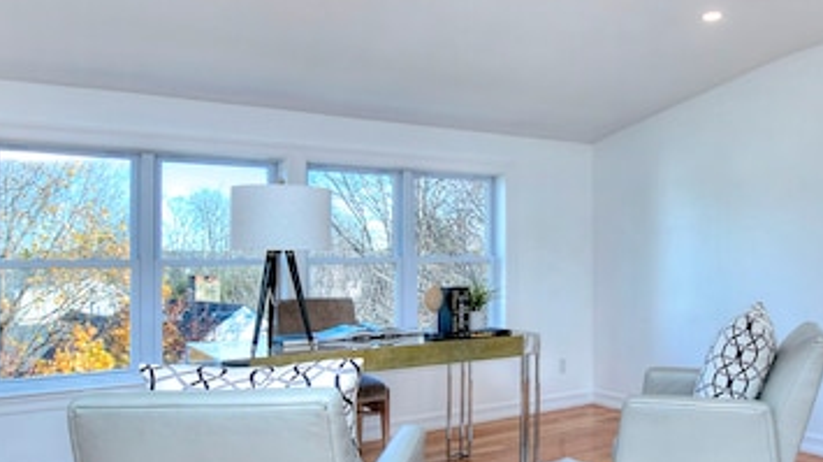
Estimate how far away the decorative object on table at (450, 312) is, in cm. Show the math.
Edge pixels: (447, 286), (447, 339)
Actual size ≈ 25.1 cm
Size in pixels = 339 − 286 = 53 px
Focal length ≈ 680 px
Distance from the camera = focal length × actual size ÷ size in pixels = 680 × 25.1 ÷ 53 = 322.0 cm
